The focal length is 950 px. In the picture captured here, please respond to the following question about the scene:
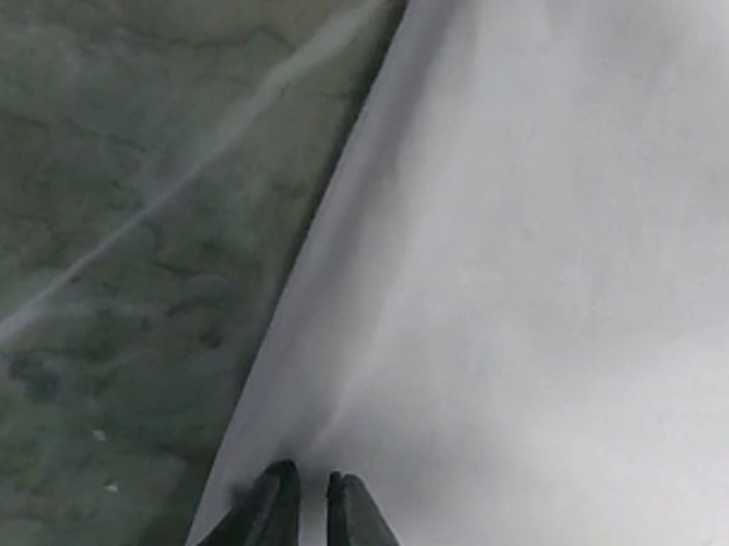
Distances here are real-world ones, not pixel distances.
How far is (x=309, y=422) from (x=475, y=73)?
56mm

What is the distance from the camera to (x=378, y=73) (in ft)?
0.399

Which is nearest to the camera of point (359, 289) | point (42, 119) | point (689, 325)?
point (42, 119)

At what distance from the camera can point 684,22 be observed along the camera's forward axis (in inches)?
4.99

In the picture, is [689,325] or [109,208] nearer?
[109,208]

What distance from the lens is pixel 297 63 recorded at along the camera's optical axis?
11.7cm

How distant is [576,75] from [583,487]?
76 mm

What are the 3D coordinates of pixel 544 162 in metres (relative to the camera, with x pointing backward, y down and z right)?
(-0.131, -0.015, 0.024)

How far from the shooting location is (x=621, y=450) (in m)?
0.165

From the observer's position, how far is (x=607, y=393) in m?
0.157

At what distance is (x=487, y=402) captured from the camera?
149 millimetres

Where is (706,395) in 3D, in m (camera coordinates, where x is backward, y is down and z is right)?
(-0.165, 0.022, 0.060)

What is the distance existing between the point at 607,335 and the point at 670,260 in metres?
0.015

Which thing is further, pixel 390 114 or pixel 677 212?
pixel 677 212

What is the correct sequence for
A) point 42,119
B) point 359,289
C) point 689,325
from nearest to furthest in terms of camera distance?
point 42,119 → point 359,289 → point 689,325

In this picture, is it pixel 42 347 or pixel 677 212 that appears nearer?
pixel 42 347

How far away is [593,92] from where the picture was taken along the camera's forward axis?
0.128m

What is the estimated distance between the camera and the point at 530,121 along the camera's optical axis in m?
0.127

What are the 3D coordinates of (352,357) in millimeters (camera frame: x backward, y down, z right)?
(-137, 12, -2)

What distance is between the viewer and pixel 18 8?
4.01 inches

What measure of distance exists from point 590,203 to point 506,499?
0.056 m

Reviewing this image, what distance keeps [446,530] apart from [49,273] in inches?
3.25

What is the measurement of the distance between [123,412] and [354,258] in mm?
40
